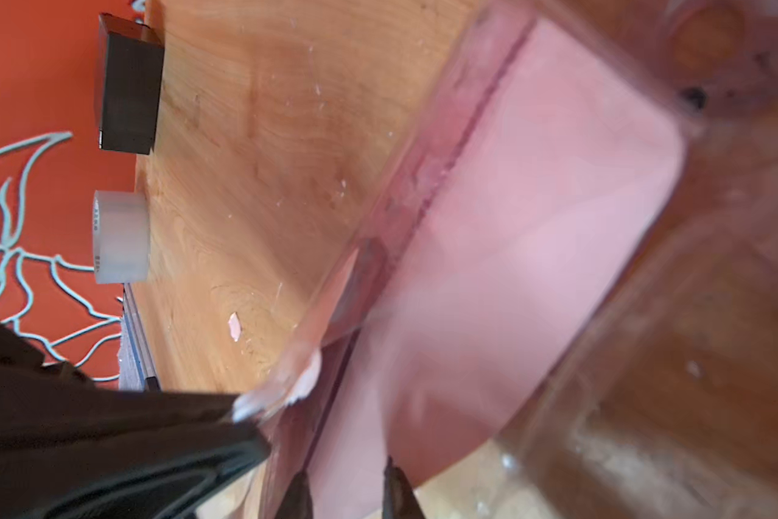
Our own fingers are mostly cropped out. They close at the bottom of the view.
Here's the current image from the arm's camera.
What's the distance from the claw tips to the white roll? Answer in mm. Use a full sentence.
=> The straight-line distance between the gripper tips and the white roll is 425 millimetres.
